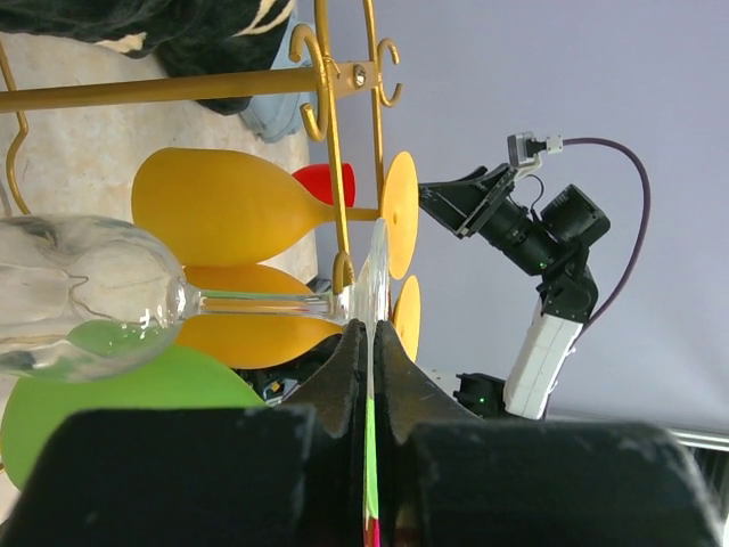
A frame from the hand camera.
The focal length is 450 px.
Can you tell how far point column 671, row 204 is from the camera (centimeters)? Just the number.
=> 82.3
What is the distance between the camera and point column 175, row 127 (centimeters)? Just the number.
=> 55.0
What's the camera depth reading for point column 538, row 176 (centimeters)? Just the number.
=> 87.3
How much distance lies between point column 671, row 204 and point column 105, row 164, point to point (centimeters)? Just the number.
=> 91.4
